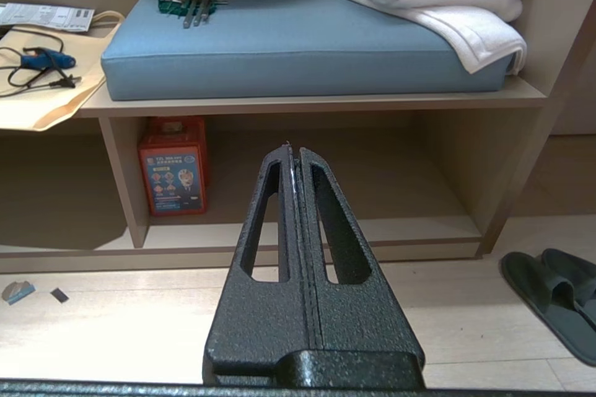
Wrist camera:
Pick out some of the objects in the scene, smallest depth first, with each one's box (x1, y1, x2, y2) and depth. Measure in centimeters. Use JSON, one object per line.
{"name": "blue device with cable", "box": [20, 47, 76, 70], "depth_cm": 78.4}
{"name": "red box", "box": [139, 125, 207, 216], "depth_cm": 91.1}

